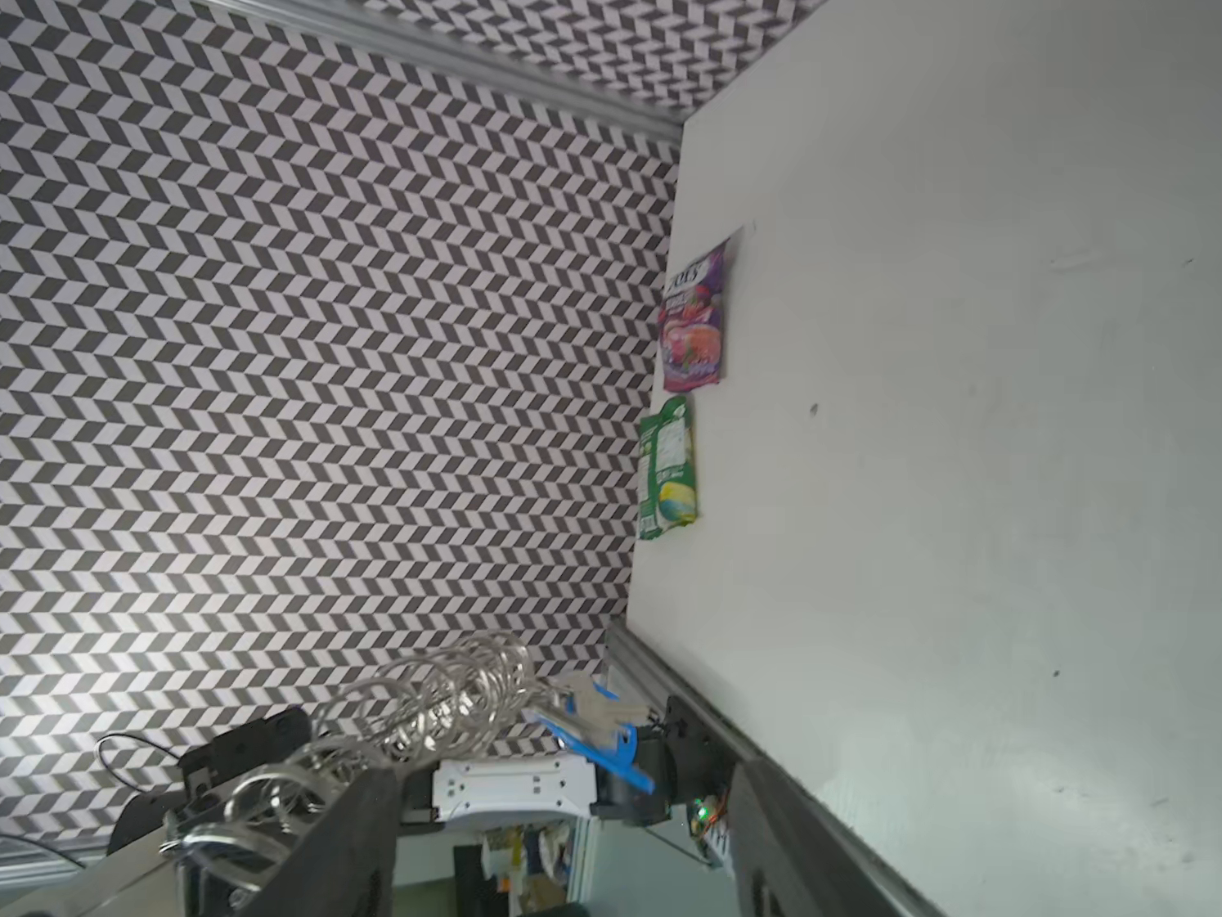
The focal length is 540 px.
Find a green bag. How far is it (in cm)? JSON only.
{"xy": [665, 429], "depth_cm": 70.2}
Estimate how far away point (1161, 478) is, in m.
0.282
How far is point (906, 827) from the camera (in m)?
0.395
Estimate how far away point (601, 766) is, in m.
0.545
